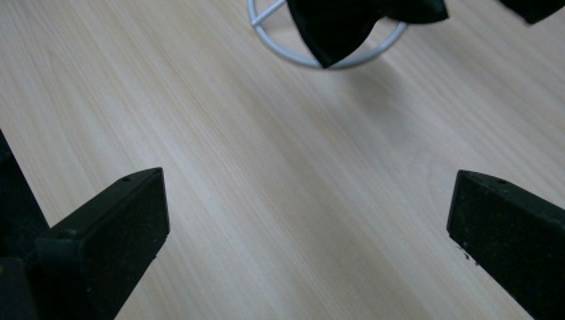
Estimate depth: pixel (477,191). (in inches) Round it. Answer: It's about 3 inches away.
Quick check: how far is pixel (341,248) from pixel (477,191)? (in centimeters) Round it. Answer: Somewhere around 13 centimeters.
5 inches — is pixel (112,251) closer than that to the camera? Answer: Yes.
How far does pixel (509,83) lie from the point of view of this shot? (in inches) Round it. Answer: About 8 inches from the camera.
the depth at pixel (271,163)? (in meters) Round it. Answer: It's roughly 0.22 meters from the lens.
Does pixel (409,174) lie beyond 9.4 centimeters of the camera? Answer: Yes.
